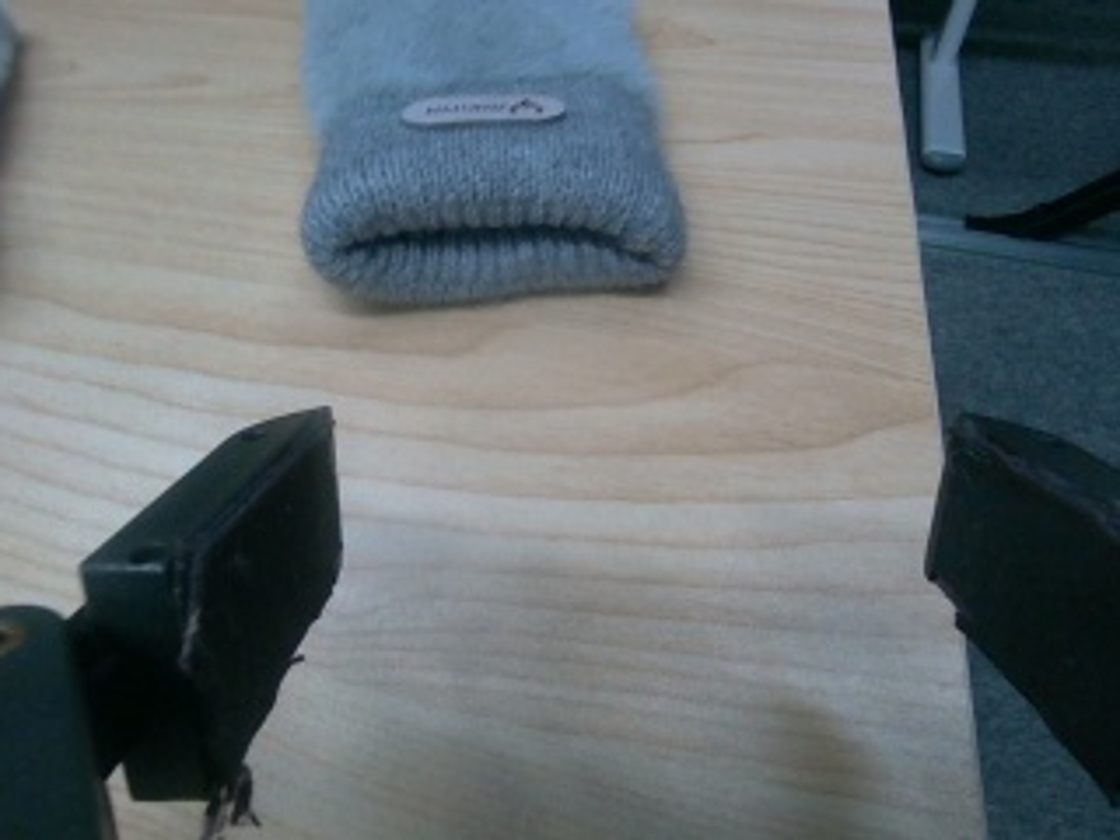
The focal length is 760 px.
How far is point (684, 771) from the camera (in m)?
0.111
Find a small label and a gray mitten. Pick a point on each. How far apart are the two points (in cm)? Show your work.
Small label: pixel (449, 110), depth ≈ 17.3 cm
Gray mitten: pixel (495, 194), depth ≈ 15.8 cm
Offset across the image ≈ 2.7 cm
Depth offset = 17.3 − 15.8 = 1.5 cm
Total distance = √(offset across the image² + depth offset²) = √(2.7² + 1.5²) = 3.1 cm
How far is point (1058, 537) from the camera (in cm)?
7.2
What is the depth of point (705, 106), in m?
0.239
